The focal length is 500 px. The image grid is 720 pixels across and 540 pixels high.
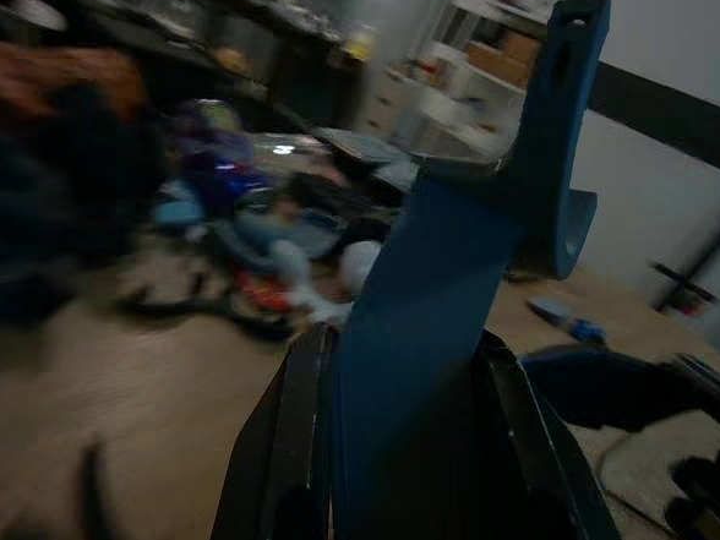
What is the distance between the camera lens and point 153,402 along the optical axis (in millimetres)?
233

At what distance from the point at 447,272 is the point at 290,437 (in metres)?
0.045

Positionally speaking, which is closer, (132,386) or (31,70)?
(132,386)

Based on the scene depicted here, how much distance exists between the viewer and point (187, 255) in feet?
1.169

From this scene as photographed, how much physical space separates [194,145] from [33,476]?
0.938ft

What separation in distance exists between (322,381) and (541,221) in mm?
49

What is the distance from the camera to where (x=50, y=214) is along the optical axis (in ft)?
0.817

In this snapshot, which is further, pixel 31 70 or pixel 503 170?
pixel 31 70

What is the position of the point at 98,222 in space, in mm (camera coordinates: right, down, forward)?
(-159, -29, 301)

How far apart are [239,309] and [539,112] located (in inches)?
10.87

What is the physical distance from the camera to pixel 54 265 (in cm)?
24.9

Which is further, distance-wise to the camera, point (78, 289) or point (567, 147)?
point (78, 289)

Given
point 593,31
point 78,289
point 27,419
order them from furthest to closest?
point 78,289 → point 27,419 → point 593,31

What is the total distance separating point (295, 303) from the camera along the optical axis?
1.168ft

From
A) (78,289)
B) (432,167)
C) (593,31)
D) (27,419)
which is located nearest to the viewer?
(593,31)

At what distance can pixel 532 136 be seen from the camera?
8.4 cm

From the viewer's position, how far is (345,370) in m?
0.092

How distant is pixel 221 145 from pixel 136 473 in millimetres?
275

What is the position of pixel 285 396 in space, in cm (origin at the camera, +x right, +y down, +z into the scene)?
(-1.2, 2.0, 8.0)

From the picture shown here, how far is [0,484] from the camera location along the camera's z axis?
0.573ft

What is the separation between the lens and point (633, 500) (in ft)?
1.047

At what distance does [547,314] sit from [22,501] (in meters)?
0.491

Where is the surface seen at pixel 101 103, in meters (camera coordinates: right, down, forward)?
(-0.164, -0.106, 0.314)
